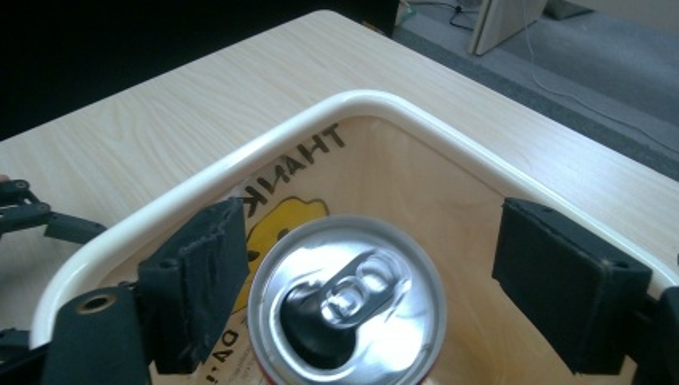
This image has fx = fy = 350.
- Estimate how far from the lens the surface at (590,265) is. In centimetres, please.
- About 6.7 cm from the camera.
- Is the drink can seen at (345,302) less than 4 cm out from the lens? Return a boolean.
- False
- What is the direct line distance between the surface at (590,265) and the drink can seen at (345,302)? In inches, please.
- It's about 2.2 in.
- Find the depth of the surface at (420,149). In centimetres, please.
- It's roughly 16.0 cm from the lens.
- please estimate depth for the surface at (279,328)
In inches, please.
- That's 3.5 in.
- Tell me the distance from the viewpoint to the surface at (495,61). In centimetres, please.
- Its depth is about 164.3 cm.
